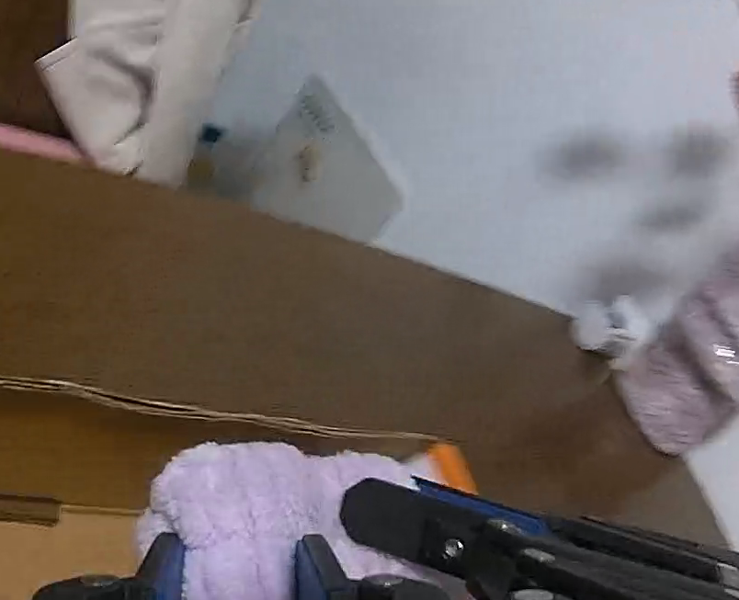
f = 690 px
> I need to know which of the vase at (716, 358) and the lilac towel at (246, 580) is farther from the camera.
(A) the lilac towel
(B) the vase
B
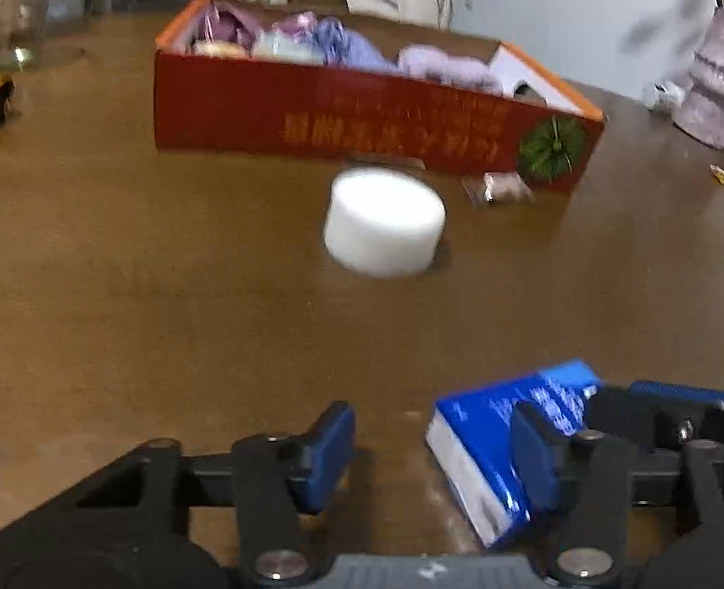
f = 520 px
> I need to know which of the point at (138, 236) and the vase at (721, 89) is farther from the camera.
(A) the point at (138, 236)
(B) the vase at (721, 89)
B
